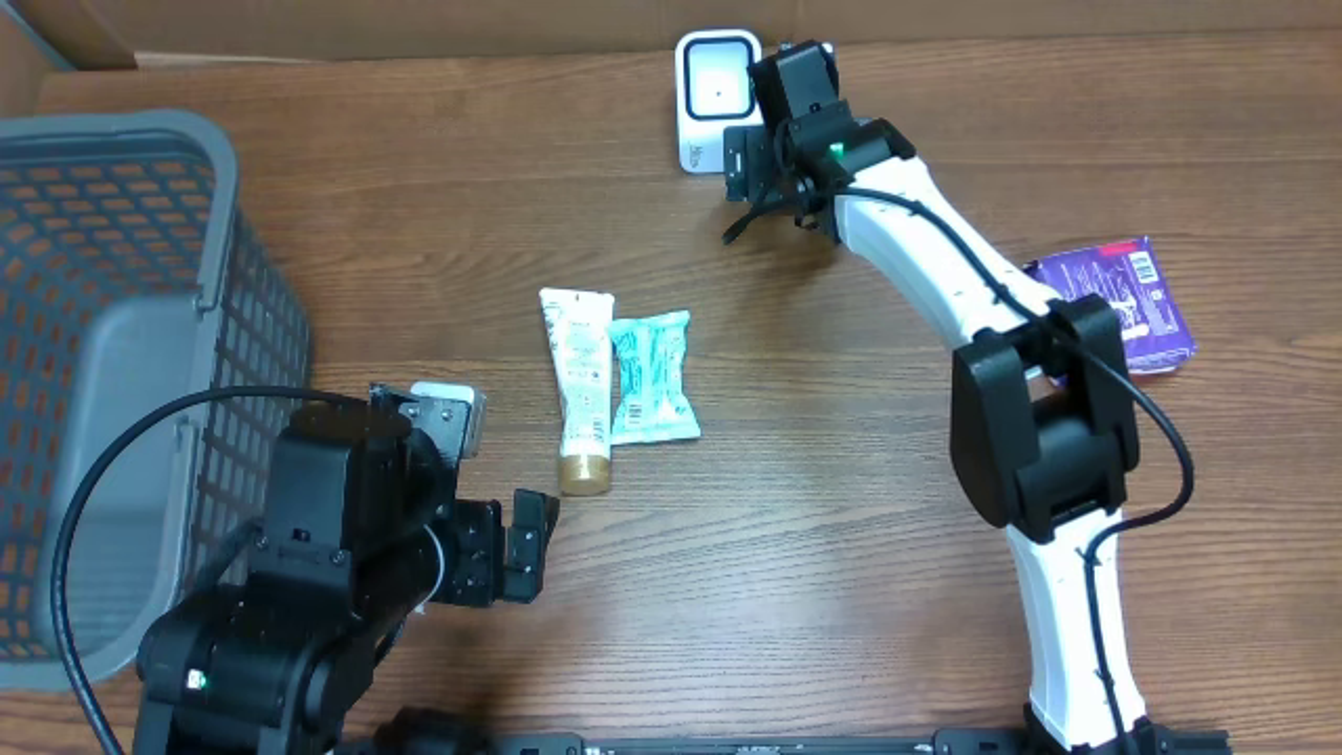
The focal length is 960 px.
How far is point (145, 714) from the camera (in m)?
0.391
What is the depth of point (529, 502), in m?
0.575
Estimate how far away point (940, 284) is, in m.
0.586
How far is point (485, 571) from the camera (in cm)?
55.9
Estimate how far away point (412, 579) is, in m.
0.507
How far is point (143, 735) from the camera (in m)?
0.391
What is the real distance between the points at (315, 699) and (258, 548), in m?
0.083
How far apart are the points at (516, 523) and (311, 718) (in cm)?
19.5
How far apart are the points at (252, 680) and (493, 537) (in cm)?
18.2
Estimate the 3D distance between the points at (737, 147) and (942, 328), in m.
0.345
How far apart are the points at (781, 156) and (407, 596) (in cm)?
49.1
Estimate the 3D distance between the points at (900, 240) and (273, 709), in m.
0.446
